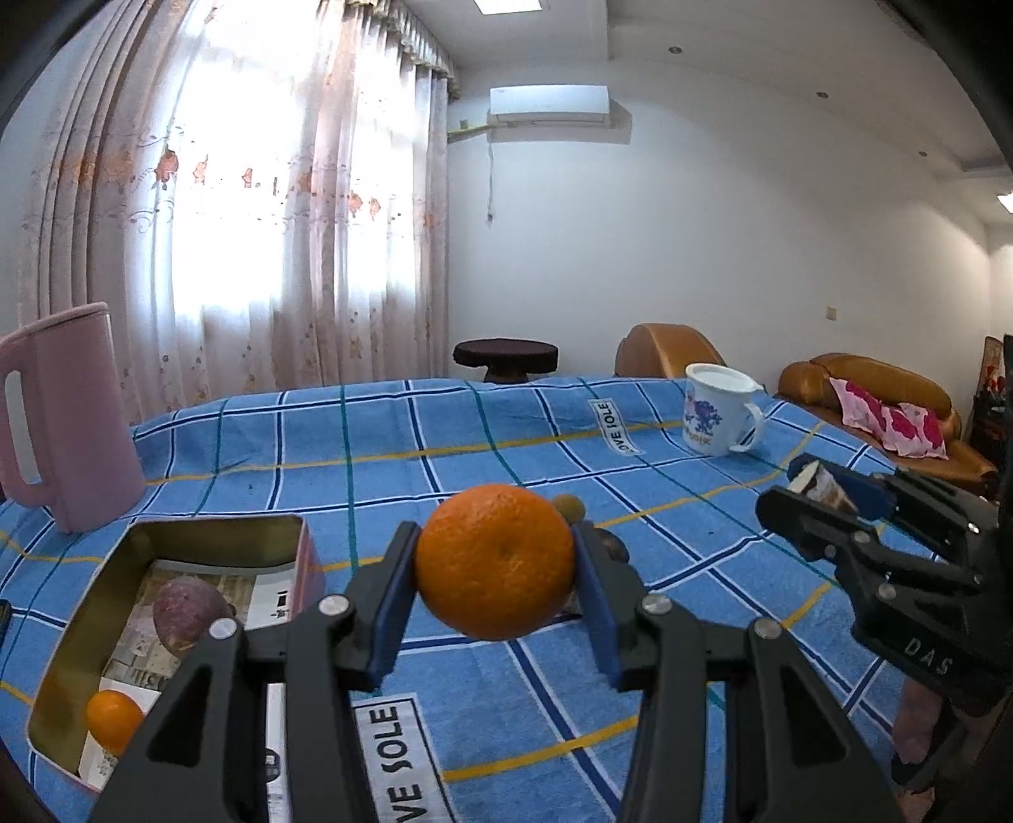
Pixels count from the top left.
Query: Which side of the white mug at pixel [719, 409] would you tap to send it away from the middle of the picture, right or left?
Result: left
Query: In top-left-origin pixel coordinates, is the y of the white mug at pixel [719, 409] minus the y of the small orange at pixel [494, 552] positive or negative?
Result: negative
Query: If the arm is centered on the small orange at pixel [494, 552] and needs to be centered on the white mug at pixel [719, 409], does it move left or right in the camera view?
Result: right
Query: Shooting from very close at one fixed distance, which of the small orange at pixel [494, 552] or the white mug at pixel [719, 409] would need fewer photos stitched together to cover all of it?
Result: the small orange
Query: A caption banner slides in from one edge of the photo. From which edge, bottom or top, must it come to cover the white mug at pixel [719, 409] before the small orange at pixel [494, 552]?
Result: top
